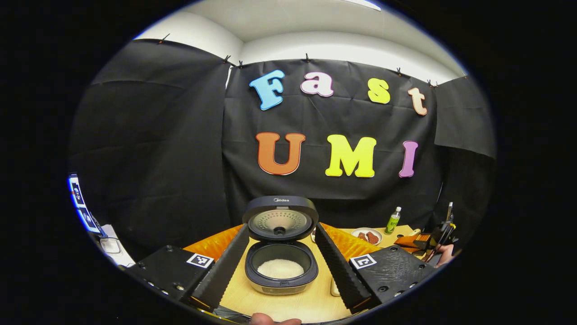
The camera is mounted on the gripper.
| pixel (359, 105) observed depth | 76.7 cm |
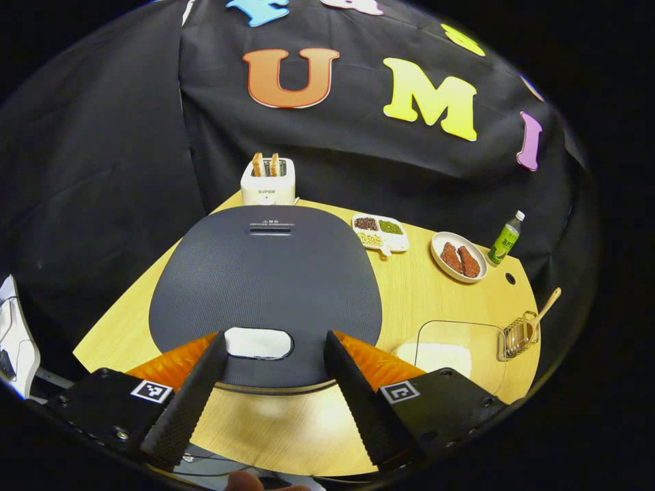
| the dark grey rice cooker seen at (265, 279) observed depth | 18.5 cm |
